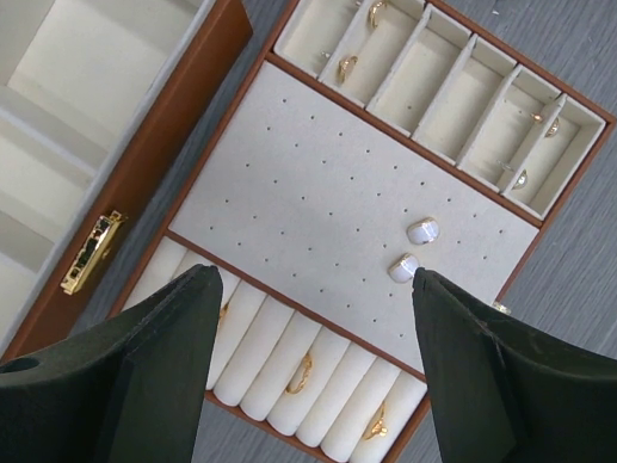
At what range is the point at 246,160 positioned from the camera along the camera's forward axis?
0.690ft

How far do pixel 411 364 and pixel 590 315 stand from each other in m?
0.10

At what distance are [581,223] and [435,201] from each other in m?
0.09

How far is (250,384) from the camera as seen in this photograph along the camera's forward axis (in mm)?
226

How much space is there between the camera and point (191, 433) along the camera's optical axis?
0.392 feet

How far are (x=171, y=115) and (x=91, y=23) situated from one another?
7.7 centimetres

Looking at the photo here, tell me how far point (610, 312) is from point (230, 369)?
0.656 ft

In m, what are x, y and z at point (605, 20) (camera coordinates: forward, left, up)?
(0.222, -0.148, 0.105)

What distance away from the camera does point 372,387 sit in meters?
0.23

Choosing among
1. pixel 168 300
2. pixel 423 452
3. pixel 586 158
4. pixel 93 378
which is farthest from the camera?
pixel 423 452

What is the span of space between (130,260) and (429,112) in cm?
16.1

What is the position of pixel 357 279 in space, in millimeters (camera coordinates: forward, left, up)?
(217, -23, -22)

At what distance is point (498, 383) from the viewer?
78 mm

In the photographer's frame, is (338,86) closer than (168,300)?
No

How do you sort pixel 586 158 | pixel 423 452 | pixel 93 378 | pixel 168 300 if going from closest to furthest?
1. pixel 93 378
2. pixel 168 300
3. pixel 586 158
4. pixel 423 452

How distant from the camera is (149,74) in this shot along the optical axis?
22.2 centimetres

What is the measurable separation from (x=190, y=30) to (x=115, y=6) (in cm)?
7.9

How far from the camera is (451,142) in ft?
0.74

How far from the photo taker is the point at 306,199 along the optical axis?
213 millimetres

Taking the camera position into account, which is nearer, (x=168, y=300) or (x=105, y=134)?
(x=168, y=300)

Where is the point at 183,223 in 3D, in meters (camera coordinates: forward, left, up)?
(0.214, 0.056, 0.004)

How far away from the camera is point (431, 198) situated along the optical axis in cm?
21.2

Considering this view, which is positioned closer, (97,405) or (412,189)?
(97,405)
